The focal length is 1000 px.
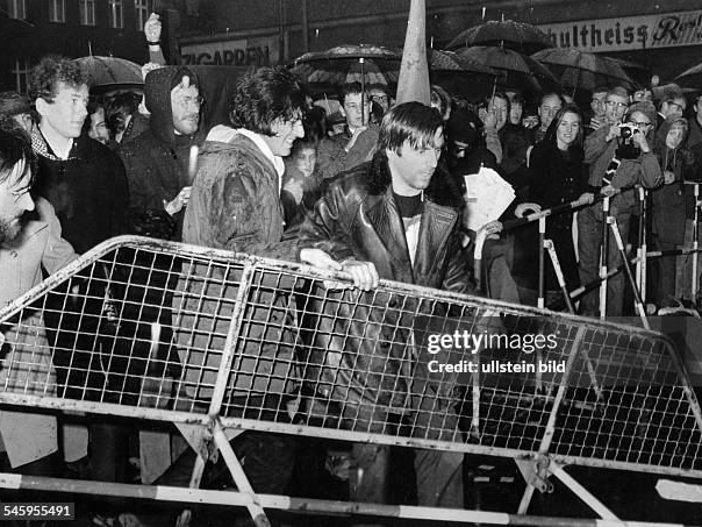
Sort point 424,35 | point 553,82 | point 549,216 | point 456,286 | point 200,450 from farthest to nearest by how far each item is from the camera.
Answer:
point 553,82 → point 549,216 → point 424,35 → point 456,286 → point 200,450

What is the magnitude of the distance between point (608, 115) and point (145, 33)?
3.98 m

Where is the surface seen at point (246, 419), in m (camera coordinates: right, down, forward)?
(-0.35, 0.53, 3.38)

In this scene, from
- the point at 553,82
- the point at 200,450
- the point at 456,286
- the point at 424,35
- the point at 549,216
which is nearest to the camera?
the point at 200,450

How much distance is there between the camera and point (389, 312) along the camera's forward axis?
369cm

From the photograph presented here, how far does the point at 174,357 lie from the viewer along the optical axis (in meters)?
4.07

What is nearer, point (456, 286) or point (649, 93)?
point (456, 286)

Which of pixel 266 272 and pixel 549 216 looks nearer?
pixel 266 272

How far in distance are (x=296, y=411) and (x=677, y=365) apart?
148cm

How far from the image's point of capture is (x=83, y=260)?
3.02 metres

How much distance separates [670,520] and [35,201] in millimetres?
3168

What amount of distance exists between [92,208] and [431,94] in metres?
2.52

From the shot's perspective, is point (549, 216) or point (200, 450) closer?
point (200, 450)

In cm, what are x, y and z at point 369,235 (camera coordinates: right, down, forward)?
(7, -11, 390)

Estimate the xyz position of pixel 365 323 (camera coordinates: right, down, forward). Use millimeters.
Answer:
(51, 213, 3541)

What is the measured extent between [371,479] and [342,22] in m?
4.34

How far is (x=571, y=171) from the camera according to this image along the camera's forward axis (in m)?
7.47

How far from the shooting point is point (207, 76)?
6.22m

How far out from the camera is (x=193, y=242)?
381 centimetres

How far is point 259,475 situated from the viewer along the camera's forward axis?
12.3ft

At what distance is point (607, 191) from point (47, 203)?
4.53m

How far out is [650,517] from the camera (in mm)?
4693

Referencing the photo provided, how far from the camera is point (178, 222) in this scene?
5.40 metres
